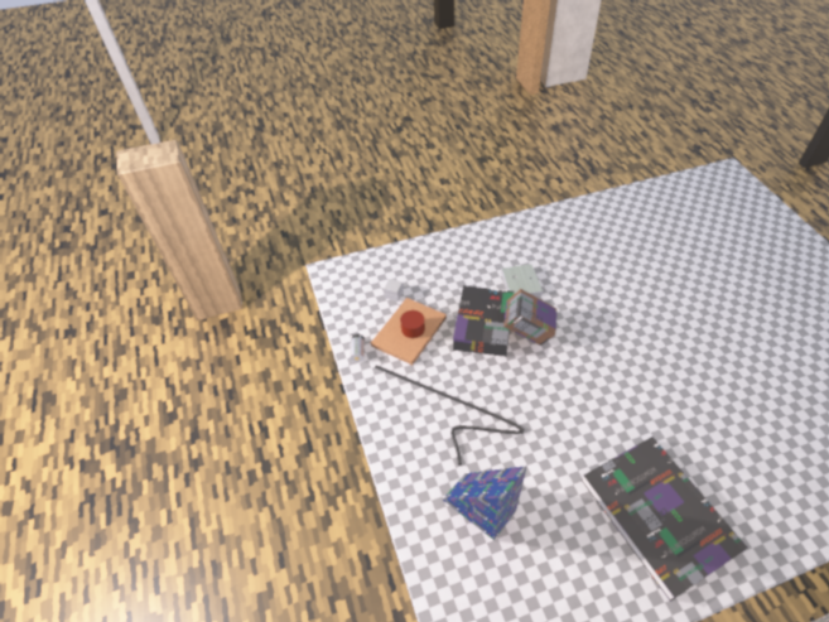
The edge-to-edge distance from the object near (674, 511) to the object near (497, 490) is 12 centimetres.
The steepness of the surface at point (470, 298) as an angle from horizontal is 0°.
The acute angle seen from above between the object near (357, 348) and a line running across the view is 88°.
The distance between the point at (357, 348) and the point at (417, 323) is 12 centimetres.
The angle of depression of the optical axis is 49°.
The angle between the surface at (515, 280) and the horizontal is 1°.
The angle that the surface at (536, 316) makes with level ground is 30°.
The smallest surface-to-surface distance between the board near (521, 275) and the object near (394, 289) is 21 centimetres.
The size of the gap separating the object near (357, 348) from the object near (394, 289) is 11 centimetres.
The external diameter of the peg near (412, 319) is 5 centimetres.
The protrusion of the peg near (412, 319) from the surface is 3 centimetres.
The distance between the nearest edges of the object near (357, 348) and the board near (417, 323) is 1 centimetre.
